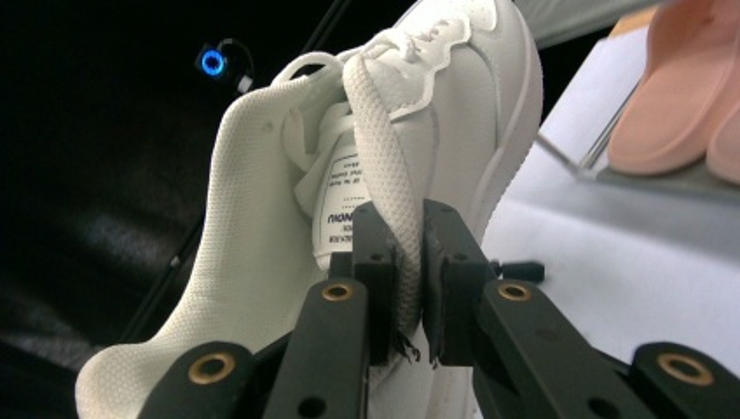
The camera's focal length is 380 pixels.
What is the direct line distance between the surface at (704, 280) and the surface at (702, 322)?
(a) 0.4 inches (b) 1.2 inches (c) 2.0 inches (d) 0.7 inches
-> (b)
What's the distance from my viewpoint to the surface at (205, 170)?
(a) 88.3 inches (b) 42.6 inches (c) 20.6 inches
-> (b)
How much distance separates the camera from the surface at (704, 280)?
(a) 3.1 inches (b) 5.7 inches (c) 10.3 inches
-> (c)
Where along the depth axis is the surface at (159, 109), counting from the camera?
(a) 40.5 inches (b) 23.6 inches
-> (a)
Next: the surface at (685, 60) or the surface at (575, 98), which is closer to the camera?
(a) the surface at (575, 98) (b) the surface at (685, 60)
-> (b)
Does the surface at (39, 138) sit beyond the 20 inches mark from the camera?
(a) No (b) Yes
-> (b)
